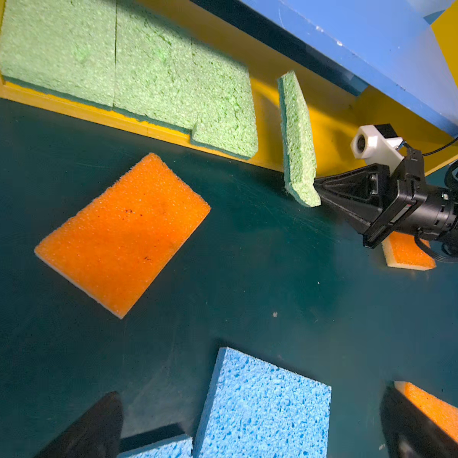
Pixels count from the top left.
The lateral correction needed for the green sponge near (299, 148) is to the right.
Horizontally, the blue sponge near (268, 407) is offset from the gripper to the right.
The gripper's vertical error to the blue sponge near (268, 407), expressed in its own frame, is 11.8 cm down.
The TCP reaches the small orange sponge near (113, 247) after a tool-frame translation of 9.7 cm to the left, 0.7 cm up and 10.3 cm forward.
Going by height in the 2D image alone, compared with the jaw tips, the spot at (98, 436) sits lower.
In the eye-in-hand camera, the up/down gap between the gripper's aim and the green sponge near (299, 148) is 5.6 cm up.
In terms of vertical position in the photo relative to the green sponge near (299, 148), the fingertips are further down.
